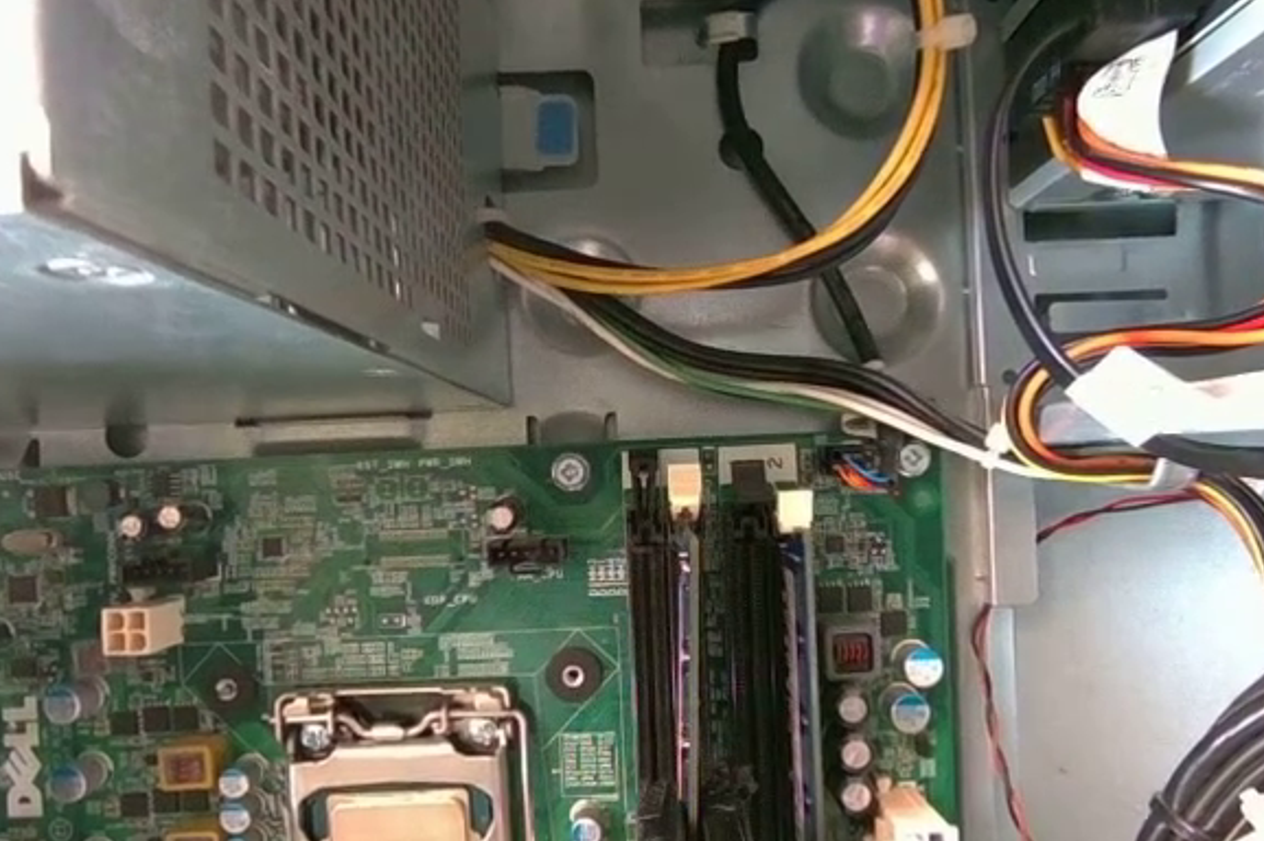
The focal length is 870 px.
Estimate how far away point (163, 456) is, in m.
0.191
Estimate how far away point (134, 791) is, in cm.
18.7
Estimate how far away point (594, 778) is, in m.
0.185
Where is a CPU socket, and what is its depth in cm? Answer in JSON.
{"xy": [401, 831], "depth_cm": 18.0}
